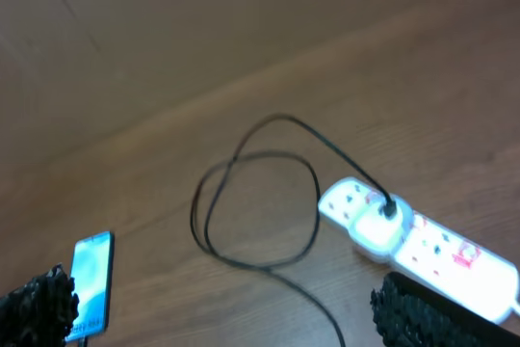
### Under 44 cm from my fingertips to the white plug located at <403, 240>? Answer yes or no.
yes

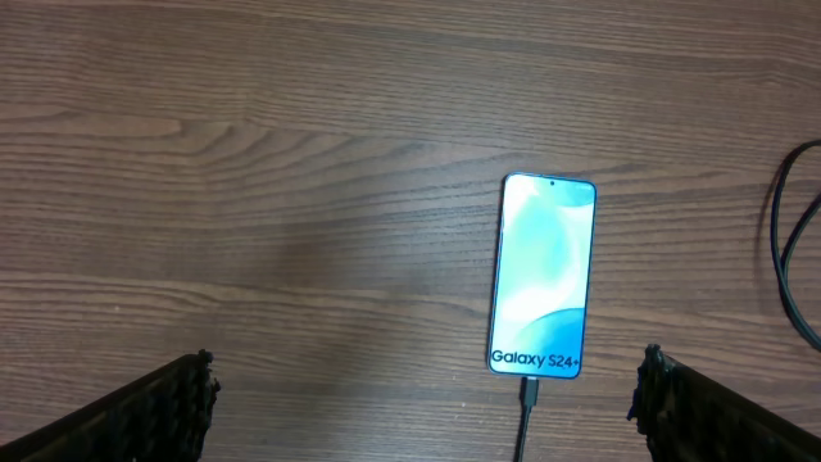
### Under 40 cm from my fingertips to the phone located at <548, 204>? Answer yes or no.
yes

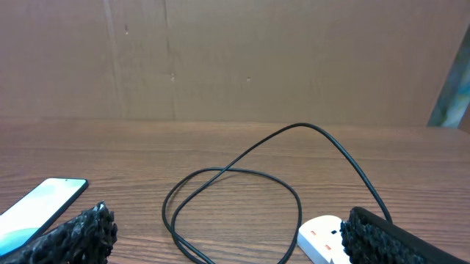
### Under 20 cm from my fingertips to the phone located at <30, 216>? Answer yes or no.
no

